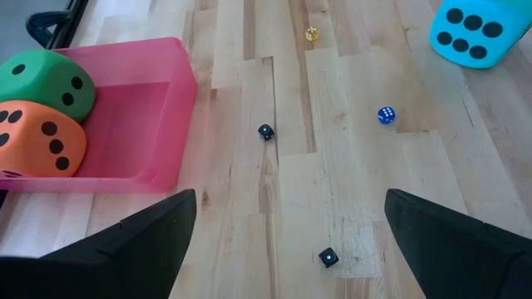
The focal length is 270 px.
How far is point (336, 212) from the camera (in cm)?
26.8
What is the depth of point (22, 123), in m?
0.285
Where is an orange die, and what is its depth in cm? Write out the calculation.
Pixel: (43, 138)
Opposite edges: (43, 105), (43, 176)
Size in the image = 176 - 105 = 71 px
Physical size ≈ 8.0 cm
Distance = focal length · physical size / size in the image = 270 · 8.0 / 71 = 30.4 cm
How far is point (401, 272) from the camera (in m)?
0.236
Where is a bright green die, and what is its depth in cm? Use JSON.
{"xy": [43, 79], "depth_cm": 32.0}
